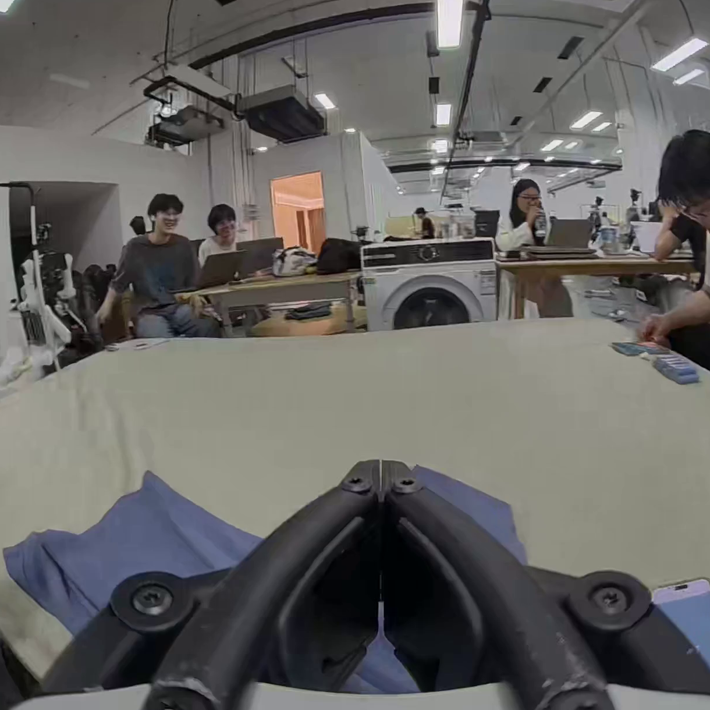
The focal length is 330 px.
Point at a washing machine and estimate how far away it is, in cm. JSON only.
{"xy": [435, 280], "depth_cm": 142.2}
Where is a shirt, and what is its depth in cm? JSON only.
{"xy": [159, 270], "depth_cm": 170.2}
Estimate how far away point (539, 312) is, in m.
1.86
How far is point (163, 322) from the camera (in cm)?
166.1
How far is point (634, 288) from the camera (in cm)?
357.9
